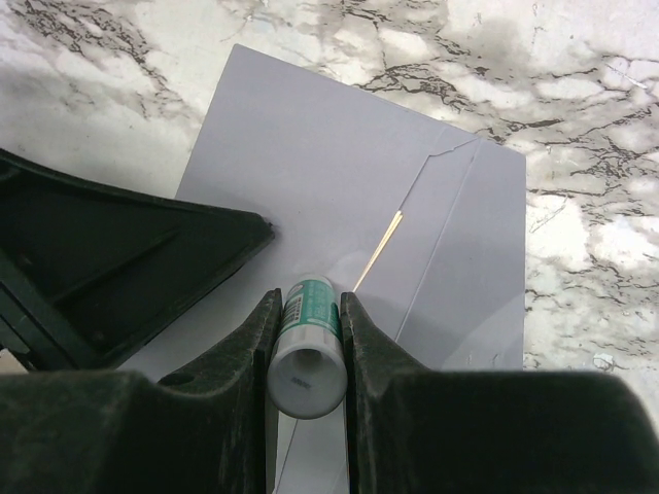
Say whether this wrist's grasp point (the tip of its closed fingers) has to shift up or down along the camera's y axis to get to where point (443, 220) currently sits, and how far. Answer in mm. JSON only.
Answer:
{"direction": "up", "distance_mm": 31}

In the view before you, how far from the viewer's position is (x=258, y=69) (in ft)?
0.56

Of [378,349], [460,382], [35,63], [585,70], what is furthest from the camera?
[35,63]

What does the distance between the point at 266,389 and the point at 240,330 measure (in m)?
0.02

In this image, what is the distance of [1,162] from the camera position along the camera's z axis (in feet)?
0.38

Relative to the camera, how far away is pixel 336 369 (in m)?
0.10

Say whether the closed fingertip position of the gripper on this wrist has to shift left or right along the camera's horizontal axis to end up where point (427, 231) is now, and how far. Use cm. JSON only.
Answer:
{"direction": "right", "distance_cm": 4.5}

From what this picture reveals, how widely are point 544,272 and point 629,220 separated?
39 mm

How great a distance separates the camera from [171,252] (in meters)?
0.14

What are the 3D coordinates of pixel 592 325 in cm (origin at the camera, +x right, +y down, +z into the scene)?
(10.5, 3.1, 16.1)

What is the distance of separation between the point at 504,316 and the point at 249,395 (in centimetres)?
12.0

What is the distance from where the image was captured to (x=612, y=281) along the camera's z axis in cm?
16.0

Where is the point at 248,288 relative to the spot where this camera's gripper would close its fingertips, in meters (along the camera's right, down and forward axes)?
(-0.030, -0.003, 0.024)

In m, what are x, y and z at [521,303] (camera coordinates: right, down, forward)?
(0.077, 0.022, 0.163)

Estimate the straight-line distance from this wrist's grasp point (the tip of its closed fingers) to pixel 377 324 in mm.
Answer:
33

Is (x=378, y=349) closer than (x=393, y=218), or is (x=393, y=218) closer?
(x=378, y=349)

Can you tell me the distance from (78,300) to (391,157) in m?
0.12

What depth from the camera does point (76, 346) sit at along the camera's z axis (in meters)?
0.11

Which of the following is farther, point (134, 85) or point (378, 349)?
point (134, 85)

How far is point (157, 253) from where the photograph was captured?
0.14 m

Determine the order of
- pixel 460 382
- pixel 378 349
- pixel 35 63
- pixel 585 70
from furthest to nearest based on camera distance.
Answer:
1. pixel 35 63
2. pixel 585 70
3. pixel 378 349
4. pixel 460 382

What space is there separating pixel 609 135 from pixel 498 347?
3.74 inches

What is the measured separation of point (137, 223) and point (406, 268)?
0.336ft

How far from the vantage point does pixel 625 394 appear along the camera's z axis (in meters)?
0.03

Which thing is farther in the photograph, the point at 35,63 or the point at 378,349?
the point at 35,63

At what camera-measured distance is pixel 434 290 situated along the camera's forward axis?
16.6cm

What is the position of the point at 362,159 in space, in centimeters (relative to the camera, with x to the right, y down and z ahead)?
(1.2, -3.7, 16.7)
